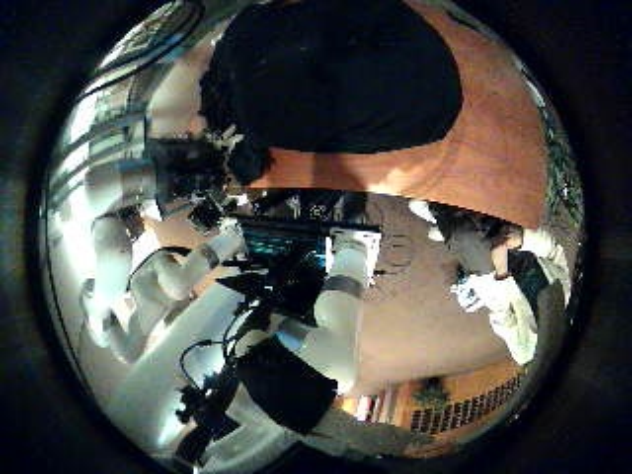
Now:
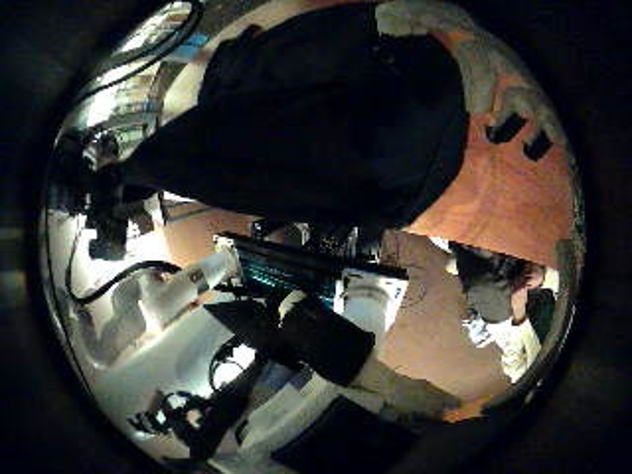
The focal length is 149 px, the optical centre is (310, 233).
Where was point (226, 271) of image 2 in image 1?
[232, 247]
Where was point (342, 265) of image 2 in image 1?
[329, 226]
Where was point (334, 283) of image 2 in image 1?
[324, 241]
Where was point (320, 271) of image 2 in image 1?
[312, 233]
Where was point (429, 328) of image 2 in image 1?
[418, 295]
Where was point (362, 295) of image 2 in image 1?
[346, 247]
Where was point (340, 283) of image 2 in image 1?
[329, 240]
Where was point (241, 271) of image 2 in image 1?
[245, 246]
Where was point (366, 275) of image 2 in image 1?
[348, 231]
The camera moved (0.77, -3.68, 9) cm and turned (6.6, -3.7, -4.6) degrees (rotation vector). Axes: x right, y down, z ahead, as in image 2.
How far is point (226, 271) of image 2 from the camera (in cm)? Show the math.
Same point in image 1: (232, 247)
Lens distortion: too large to triangulate
Depth ≈ 43.3 cm
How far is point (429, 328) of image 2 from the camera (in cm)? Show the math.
Same point in image 1: (418, 295)
Lens distortion: too large to triangulate
Depth ≈ 94.5 cm
